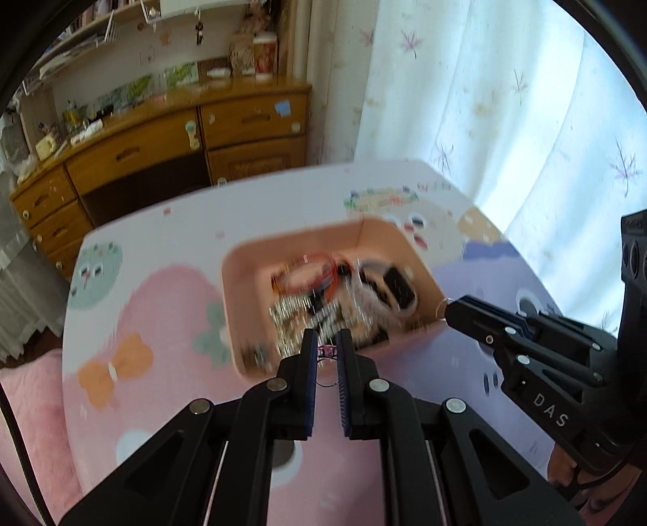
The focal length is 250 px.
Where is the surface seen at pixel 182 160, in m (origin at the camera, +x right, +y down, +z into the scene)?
(-0.438, -0.358, 0.636)

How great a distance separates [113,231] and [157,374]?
24.9cm

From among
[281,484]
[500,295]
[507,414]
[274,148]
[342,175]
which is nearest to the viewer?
[281,484]

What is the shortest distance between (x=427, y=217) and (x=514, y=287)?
16.6 cm

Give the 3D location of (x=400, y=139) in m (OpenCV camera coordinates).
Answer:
(0.173, -0.296, 0.471)

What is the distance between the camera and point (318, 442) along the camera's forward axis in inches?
6.41

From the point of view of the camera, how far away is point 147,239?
27.1 centimetres

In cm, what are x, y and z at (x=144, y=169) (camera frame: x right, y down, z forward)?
(-56.4, -33.3, 59.0)

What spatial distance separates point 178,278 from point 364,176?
0.32 m

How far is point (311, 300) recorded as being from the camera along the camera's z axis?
209mm

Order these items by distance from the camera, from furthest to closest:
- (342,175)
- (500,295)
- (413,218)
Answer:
(342,175) → (413,218) → (500,295)

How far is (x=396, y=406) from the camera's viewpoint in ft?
0.21

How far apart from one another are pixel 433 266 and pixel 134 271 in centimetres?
36.5

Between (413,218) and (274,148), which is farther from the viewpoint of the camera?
(274,148)

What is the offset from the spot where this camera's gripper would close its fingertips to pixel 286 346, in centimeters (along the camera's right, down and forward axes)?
(-2.9, 2.4, 6.7)

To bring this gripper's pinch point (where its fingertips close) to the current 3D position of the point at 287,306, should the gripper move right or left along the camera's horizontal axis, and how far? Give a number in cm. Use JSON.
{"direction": "left", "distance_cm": 3.0}

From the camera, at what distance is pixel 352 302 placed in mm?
233

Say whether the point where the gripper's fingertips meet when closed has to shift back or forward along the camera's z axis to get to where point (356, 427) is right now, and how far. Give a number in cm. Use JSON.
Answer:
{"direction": "back", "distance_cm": 6.8}

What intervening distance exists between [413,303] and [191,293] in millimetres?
217

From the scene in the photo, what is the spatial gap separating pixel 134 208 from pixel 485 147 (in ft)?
3.90

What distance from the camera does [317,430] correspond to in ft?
0.55

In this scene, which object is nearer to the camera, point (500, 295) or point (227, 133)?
point (500, 295)

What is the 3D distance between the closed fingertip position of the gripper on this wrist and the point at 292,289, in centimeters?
9.1

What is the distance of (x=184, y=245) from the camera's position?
0.27m

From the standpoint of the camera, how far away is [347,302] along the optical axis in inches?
9.07

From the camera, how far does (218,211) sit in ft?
1.01

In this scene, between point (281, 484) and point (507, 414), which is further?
point (507, 414)
